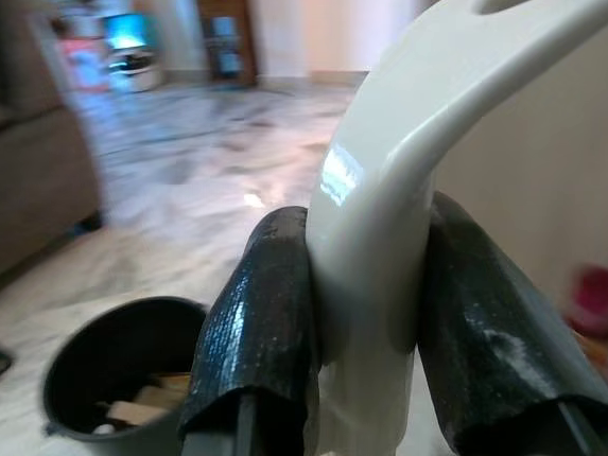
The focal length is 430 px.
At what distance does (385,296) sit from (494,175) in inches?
33.03

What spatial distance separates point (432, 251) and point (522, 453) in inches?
2.00

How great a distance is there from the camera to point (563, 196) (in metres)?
0.794

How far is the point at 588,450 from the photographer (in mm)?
71

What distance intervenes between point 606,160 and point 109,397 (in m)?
0.992

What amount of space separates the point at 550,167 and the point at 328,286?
847 millimetres

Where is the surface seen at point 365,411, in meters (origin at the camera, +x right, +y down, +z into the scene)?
(0.013, 0.038, 0.088)

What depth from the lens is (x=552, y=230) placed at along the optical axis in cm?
83.0

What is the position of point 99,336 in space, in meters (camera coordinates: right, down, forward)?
(-0.365, 0.194, 0.768)

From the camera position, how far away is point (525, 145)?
2.547 ft

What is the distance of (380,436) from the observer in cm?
9.7

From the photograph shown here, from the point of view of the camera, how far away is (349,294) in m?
0.069

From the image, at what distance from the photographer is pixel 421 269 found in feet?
0.226

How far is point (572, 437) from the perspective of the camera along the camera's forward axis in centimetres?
7.5

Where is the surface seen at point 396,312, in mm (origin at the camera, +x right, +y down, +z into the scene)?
(15, 14, 71)

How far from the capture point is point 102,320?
0.767 meters

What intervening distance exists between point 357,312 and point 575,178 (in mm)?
862
